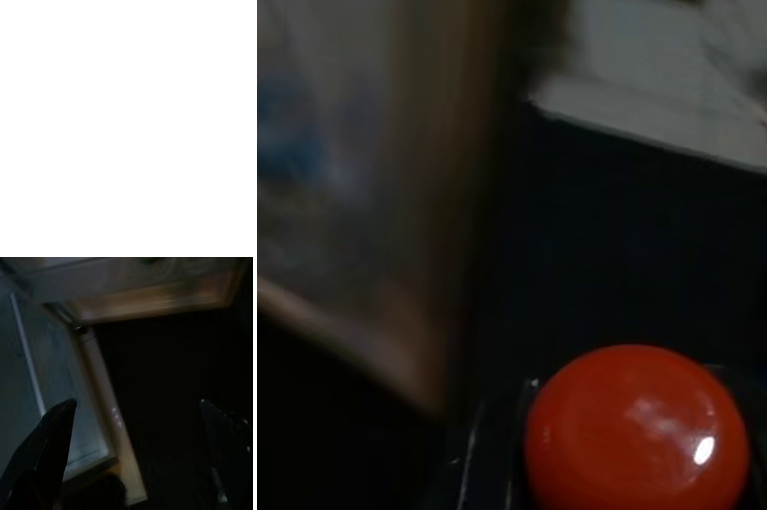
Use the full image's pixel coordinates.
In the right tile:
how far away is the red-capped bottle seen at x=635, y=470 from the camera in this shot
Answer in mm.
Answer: Estimated at 68 mm.
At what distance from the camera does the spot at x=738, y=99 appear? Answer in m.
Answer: Around 1.12 m.
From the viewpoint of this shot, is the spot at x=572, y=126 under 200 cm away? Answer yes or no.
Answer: Yes
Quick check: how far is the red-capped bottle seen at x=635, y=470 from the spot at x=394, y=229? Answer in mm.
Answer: roughly 359 mm
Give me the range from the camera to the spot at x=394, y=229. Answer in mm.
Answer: 415 mm, roughly.
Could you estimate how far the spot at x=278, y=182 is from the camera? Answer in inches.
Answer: Its depth is about 17 in.
